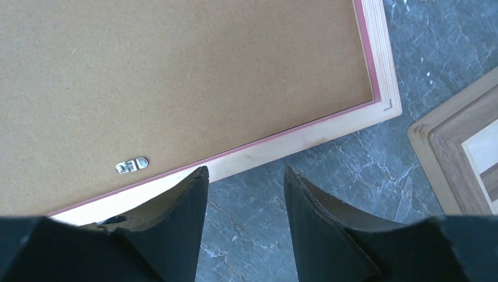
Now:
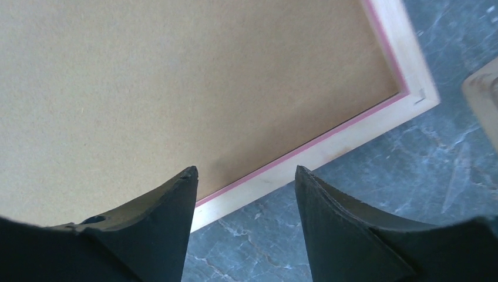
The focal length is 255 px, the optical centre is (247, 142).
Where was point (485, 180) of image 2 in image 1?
[423, 207]
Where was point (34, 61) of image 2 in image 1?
[22, 79]
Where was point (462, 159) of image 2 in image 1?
[406, 190]
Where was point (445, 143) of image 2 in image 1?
[394, 176]
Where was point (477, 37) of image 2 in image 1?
[418, 94]
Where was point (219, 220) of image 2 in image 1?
hidden
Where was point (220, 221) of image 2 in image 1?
hidden
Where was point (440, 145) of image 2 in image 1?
[391, 178]
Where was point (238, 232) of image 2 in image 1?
[215, 254]
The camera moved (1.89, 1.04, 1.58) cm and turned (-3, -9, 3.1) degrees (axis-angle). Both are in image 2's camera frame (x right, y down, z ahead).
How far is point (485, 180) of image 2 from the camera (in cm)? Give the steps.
Match in image 1: (423, 207)
Lens distortion: small
With the camera's turn undone = (423, 207) rotated by (3, 9, -3.1) degrees = (491, 189)
Shift in y = 189 - 180 = 9 px, too small to triangulate
Estimated depth ≈ 18.8 cm
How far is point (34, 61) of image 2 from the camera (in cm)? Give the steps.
Match in image 1: (22, 79)
Lens distortion: small
With the camera's turn undone = (22, 79) rotated by (3, 9, -3.1) degrees = (80, 83)
Shift in x = 80 - 34 = 46 px
Pixels from centre = 80 - 247 = -167 px
Depth = (focal length * move right - pixels from centre * move ahead) / shift = (255 * 1.89 - (-167) * 1.58) / 46 = (481.95 - (-263.86)) / 46 = 745.81 / 46 = 16.2 cm
